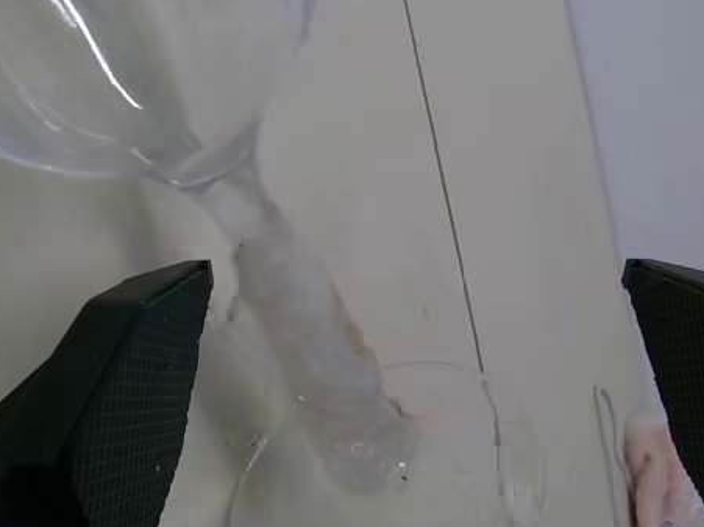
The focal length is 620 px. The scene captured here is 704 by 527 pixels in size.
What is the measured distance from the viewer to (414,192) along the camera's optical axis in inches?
10.95

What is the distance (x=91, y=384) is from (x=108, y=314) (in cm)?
1.3

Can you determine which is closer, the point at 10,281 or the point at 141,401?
the point at 141,401

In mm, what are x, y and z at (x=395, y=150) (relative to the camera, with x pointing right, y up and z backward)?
(19, 50, -268)

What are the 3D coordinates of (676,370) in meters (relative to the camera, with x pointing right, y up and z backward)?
(0.046, -0.015, -0.087)

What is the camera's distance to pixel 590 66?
24.05 inches

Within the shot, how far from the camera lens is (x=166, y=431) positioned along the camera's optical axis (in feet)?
0.271

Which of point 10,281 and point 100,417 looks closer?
point 100,417

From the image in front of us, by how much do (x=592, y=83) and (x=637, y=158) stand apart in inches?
3.51

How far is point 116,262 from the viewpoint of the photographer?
0.136 metres

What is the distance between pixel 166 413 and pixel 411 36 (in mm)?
255

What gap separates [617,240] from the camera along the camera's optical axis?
25.42 inches

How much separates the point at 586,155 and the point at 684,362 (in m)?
0.595

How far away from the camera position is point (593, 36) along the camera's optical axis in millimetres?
603

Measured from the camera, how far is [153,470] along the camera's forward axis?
78 millimetres

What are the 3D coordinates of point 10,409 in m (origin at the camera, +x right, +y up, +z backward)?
(-0.034, -0.015, -0.062)

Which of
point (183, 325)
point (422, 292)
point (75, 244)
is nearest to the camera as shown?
point (183, 325)

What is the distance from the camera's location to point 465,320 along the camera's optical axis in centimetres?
30.5

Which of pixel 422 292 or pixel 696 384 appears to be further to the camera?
pixel 422 292

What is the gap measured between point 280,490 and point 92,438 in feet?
0.397

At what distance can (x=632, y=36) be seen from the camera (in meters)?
0.589

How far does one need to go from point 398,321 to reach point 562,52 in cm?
47.8

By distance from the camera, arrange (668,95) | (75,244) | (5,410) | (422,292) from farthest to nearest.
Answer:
(668,95) > (422,292) > (75,244) > (5,410)
